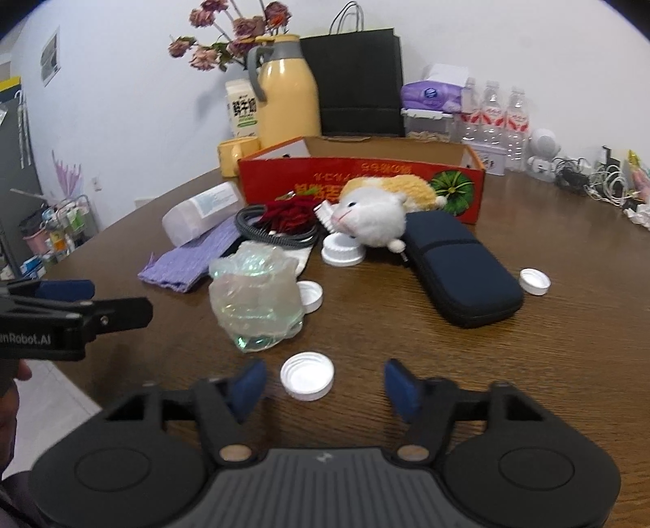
3D distance between the red cardboard box at x=325, y=169 and the spot at pixel x=453, y=107:
37 cm
dark zip case visible:
yes
the plush sheep distance from viewpoint:
23 cm
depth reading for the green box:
no green box visible
pixel of the crumpled iridescent wrap:
x=256, y=301
